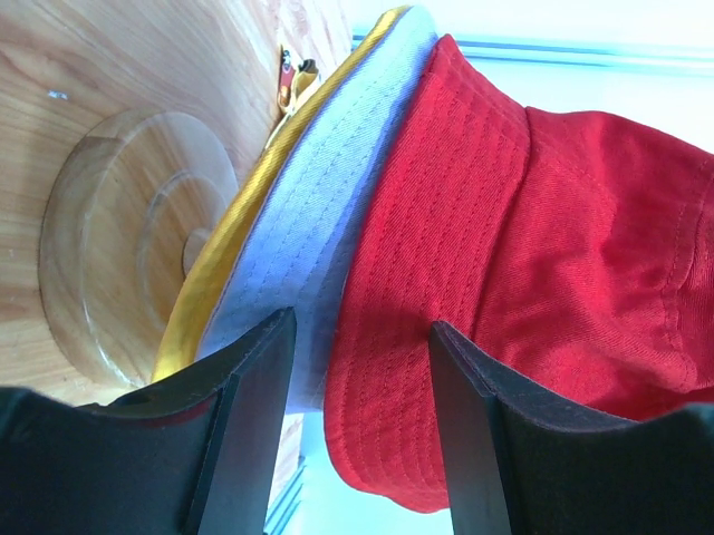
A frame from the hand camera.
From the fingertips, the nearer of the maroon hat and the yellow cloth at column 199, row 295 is the yellow cloth.
